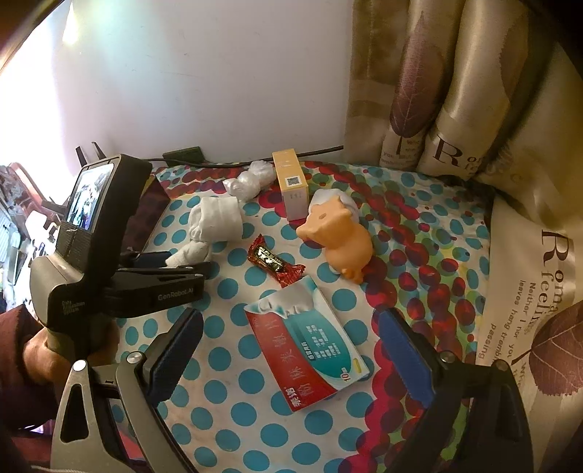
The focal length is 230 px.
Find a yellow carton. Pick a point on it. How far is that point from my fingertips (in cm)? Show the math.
Where the fingertips would meet: at (292, 309), depth ≈ 12.9 cm
Yellow carton: at (290, 174), depth ≈ 24.9 cm
Ahead = object depth - fingertip depth = 24.9 - 12.9 = 12.0 cm
Right of the fingertips ≈ -0.1 cm
Down from the fingertips ≈ -12.0 cm
Total distance = √(ahead² + right² + down²) = √(12.0² + (-0.1)² + (-12.0)²) = 17.0 cm
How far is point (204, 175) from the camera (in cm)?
35.5
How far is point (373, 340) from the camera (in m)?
0.184
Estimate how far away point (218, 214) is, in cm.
23.0
